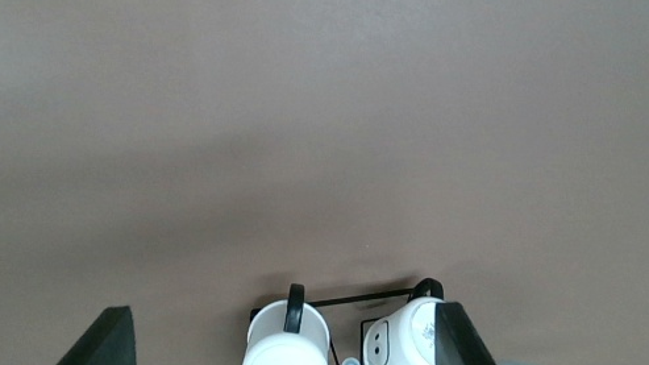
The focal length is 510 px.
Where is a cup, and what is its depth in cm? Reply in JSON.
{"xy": [285, 363], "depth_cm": 50.0}
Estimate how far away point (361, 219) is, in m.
0.639
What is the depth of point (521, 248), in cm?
65.1
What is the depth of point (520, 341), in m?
0.670
